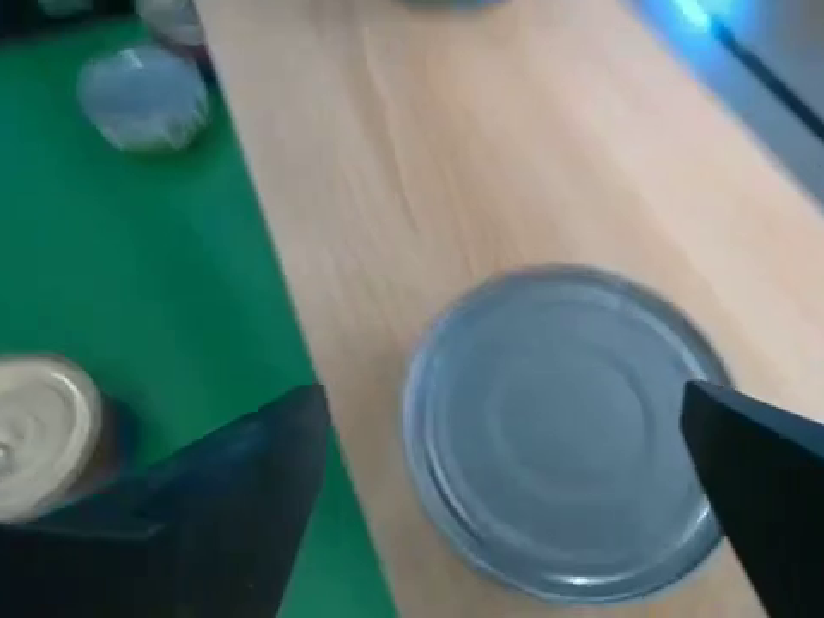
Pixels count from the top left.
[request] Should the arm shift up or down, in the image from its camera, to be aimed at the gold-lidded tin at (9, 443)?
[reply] Down
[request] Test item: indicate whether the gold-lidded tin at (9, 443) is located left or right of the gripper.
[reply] Left
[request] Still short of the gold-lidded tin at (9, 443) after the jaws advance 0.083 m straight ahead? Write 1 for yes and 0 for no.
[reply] 1
